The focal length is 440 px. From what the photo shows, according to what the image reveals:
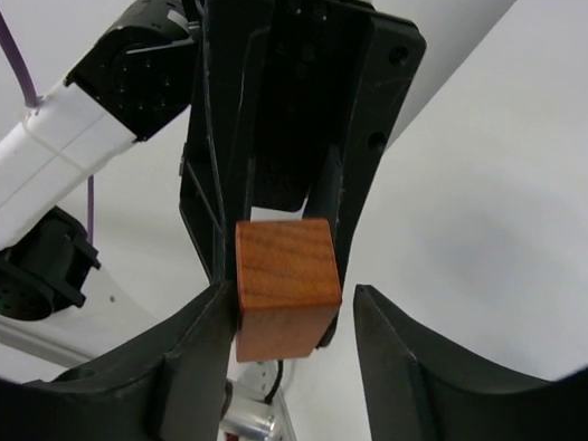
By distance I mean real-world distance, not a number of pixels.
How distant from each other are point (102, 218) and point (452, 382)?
33.19 inches

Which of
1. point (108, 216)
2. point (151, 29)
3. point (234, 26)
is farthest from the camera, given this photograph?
point (108, 216)

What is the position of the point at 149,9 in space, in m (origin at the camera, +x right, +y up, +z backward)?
(-0.082, 0.120, -0.253)

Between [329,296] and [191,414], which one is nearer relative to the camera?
[191,414]

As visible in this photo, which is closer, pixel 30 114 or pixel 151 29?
pixel 151 29

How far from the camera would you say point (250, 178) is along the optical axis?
16.2 centimetres

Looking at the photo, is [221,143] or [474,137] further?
[474,137]

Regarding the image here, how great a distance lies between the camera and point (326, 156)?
0.617 ft

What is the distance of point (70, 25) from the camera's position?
0.646 metres

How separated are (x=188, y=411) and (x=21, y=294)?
0.360m

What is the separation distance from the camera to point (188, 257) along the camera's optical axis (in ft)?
2.934

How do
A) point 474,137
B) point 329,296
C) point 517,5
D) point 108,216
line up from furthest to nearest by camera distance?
point 108,216 → point 517,5 → point 474,137 → point 329,296

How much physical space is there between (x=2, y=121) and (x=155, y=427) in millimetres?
771

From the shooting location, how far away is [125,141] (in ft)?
0.945

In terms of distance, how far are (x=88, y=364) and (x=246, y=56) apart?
0.371ft

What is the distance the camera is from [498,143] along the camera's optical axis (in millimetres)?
577

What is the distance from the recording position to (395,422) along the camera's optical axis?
87 millimetres

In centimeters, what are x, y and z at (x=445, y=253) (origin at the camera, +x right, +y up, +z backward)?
(18.8, -4.2, -54.3)

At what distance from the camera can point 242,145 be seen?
0.160m

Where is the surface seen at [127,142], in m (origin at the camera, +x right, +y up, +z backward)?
(-0.108, 0.051, -0.288)

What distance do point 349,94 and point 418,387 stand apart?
129 millimetres

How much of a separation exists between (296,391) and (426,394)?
591 millimetres

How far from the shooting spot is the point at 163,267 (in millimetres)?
894
